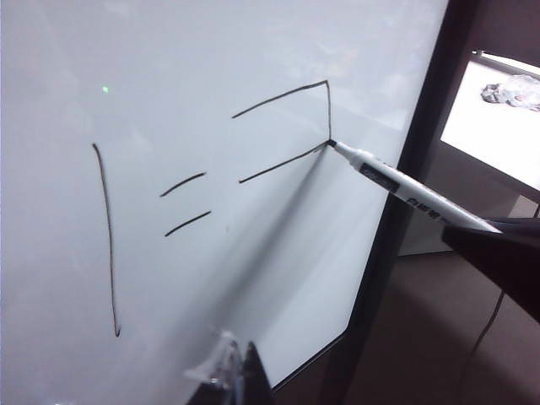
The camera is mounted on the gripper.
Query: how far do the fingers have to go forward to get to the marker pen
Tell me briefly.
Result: Something like 16.4 centimetres.
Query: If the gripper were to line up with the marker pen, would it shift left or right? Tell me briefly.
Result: Hmm, right.
